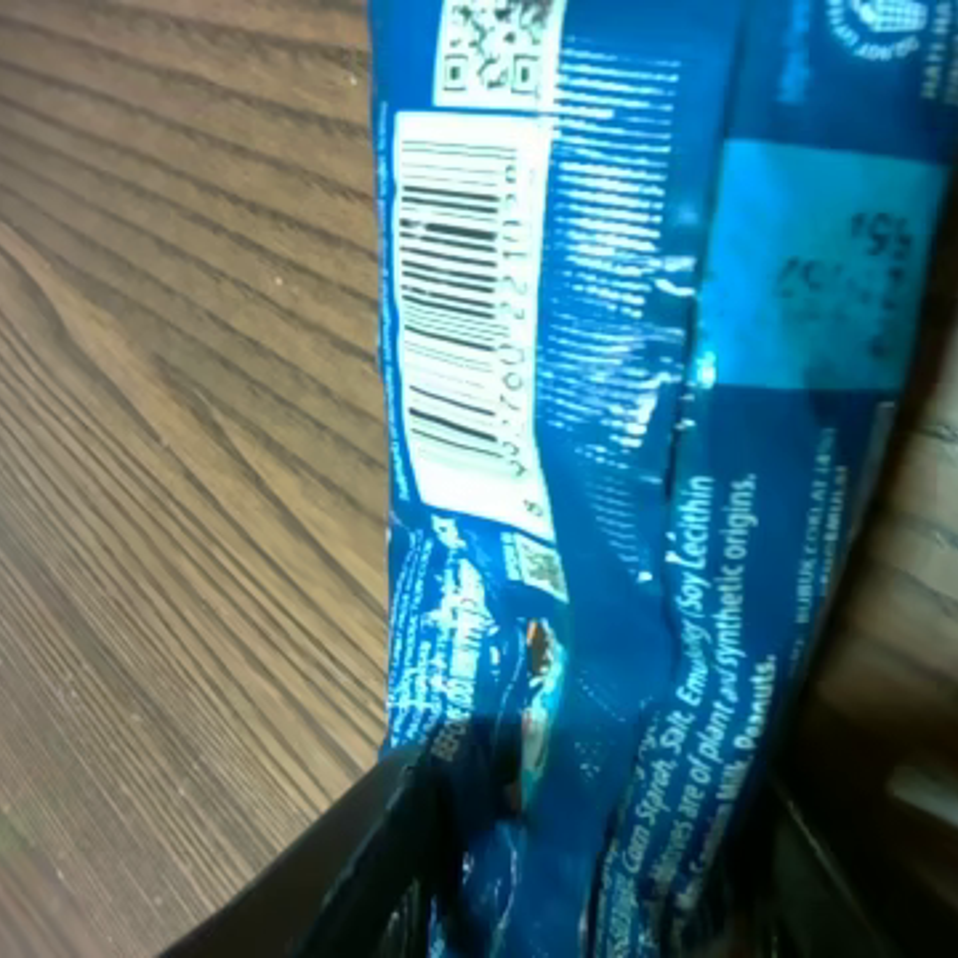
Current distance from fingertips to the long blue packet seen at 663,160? 6.6 cm.
